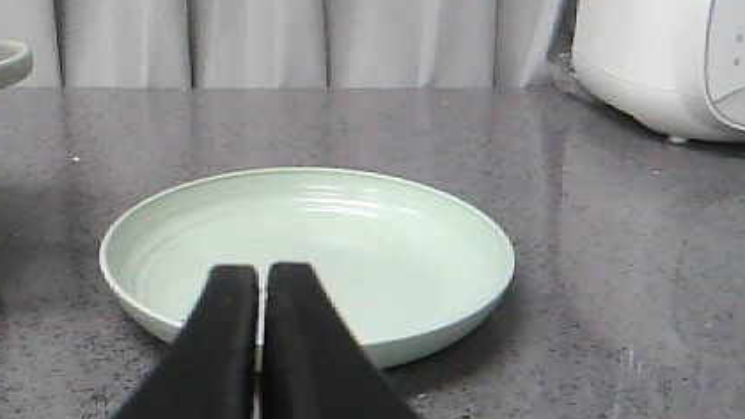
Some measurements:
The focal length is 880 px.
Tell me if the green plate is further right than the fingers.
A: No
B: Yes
B
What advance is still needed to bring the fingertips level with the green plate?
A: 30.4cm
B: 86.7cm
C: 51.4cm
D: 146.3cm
A
